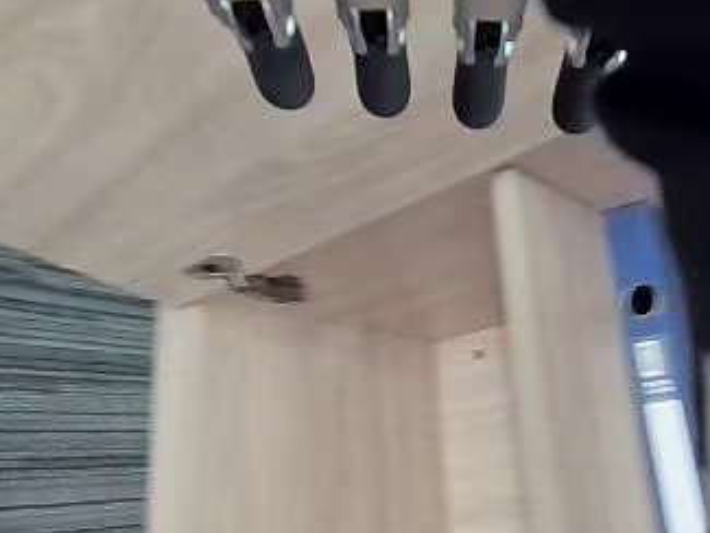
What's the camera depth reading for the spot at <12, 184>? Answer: 45.1 centimetres.
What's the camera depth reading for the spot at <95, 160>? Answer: 41.1 centimetres.
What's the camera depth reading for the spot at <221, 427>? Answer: 63.6 centimetres.
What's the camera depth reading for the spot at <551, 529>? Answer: 33.0 centimetres.
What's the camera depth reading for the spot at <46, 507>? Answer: 60.2 centimetres.
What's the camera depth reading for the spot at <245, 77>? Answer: 32.4 centimetres.
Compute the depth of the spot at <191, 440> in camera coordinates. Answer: 62.4 centimetres.
